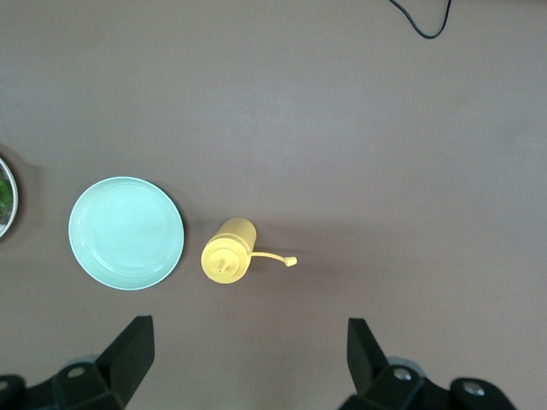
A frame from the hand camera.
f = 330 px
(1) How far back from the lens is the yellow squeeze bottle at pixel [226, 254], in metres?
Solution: 0.417
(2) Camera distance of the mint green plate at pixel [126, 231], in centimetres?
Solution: 58.0
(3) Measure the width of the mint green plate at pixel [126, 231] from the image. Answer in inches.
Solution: 7.7
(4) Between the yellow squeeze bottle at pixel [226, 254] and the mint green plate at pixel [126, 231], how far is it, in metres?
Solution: 0.260
